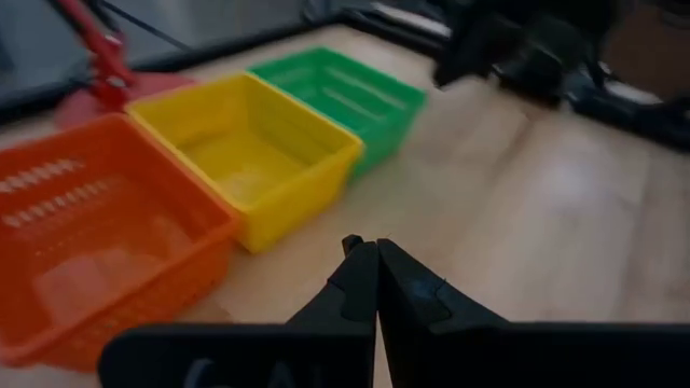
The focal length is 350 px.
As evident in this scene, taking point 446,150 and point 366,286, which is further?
point 446,150

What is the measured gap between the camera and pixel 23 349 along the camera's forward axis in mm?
145

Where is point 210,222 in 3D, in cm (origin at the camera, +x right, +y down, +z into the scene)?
(-9.3, 1.7, 23.6)

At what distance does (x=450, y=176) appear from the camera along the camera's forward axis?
0.364 meters

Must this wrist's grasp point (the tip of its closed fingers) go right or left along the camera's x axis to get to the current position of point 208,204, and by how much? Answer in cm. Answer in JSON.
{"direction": "left", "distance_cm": 9.9}

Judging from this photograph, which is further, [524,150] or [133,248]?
[524,150]

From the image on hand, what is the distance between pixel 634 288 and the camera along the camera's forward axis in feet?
0.949

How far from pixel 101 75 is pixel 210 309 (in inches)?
9.51

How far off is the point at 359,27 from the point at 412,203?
0.459 metres

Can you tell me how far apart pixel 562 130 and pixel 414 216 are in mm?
299

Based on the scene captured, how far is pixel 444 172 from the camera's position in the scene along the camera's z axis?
1.206 feet

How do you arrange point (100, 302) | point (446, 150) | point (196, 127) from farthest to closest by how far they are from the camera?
point (446, 150)
point (196, 127)
point (100, 302)

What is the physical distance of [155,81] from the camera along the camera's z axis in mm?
379

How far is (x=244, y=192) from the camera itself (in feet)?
0.991

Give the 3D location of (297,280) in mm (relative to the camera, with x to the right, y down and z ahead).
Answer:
(-37, 61, 255)

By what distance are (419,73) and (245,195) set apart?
1.208ft

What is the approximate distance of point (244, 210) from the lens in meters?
0.212

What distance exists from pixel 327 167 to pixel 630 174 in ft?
1.276

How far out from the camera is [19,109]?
0.336 meters

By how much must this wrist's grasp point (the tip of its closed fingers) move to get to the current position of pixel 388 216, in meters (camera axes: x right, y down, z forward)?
(0.026, -0.002, 0.201)

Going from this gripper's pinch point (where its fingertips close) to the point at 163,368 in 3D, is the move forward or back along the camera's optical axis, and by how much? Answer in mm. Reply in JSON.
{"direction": "back", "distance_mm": 75}

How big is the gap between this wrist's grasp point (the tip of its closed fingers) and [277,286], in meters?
0.158

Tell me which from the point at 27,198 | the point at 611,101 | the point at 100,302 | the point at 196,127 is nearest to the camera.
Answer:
the point at 100,302

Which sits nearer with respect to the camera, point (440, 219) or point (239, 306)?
point (239, 306)

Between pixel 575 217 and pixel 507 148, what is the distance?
11.5cm

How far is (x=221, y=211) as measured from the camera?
21.5 centimetres

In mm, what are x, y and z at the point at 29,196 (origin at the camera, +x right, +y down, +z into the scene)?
(-215, 0, 233)
